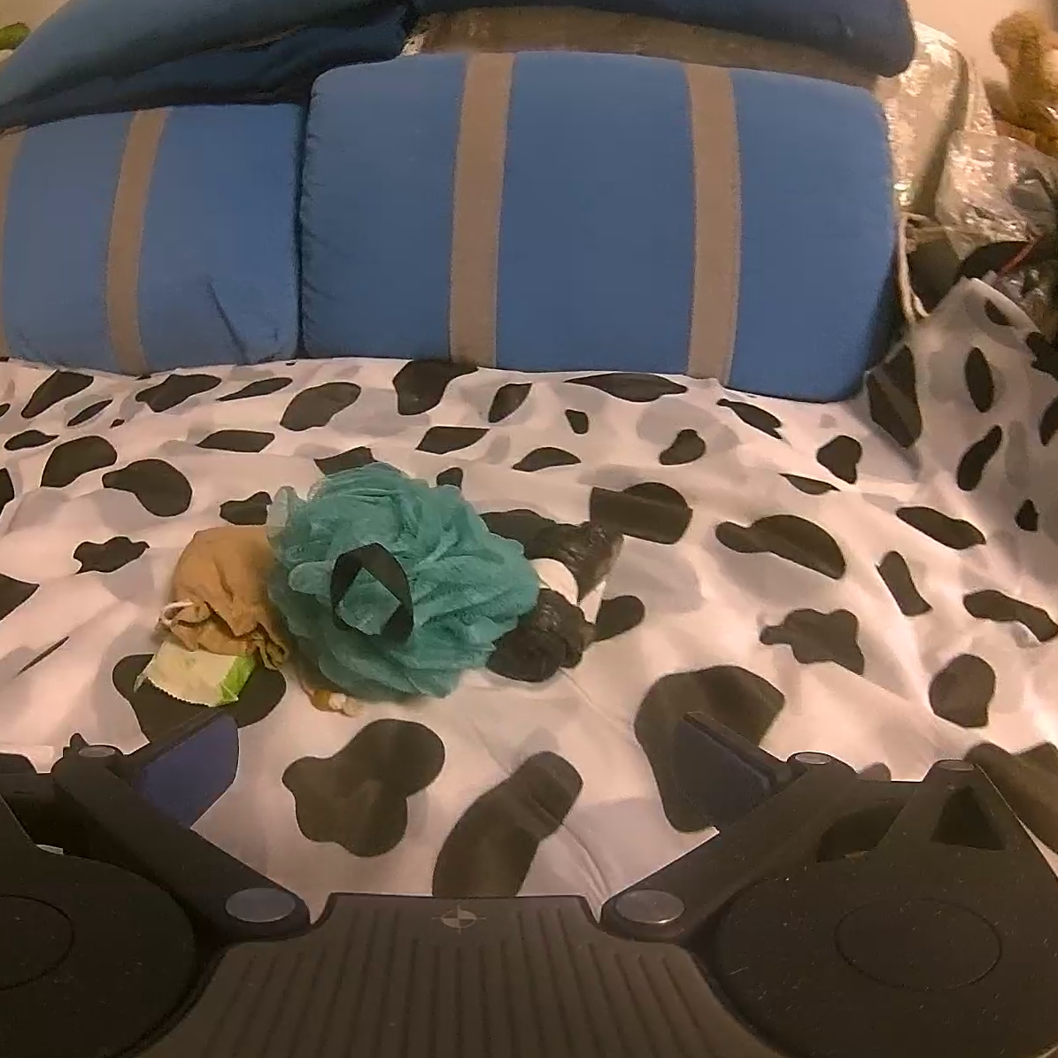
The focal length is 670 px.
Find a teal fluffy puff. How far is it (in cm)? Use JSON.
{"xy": [474, 583], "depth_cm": 28.1}
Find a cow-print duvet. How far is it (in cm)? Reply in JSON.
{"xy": [916, 571], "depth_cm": 36.4}
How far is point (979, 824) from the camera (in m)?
0.064
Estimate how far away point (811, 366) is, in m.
0.537
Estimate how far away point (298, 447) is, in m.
0.529
